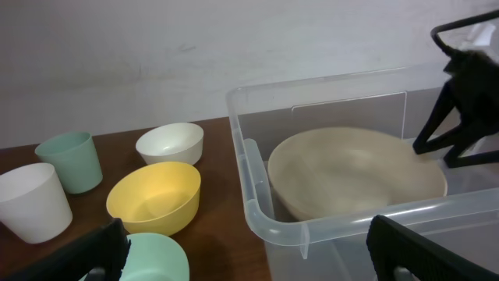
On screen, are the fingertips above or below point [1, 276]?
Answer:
above
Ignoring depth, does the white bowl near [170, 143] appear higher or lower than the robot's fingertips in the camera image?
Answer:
higher
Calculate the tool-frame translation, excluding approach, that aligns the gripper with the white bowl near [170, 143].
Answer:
6.2 in to the left, 5.9 in down
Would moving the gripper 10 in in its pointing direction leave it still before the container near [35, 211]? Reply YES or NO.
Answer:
NO
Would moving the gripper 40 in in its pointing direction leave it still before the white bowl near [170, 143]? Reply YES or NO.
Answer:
NO
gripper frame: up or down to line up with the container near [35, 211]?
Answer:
down
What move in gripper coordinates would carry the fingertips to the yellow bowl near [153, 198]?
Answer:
5.7 in to the left, 6.6 in down, 8.9 in forward
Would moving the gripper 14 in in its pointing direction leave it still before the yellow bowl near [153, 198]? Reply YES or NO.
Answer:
NO
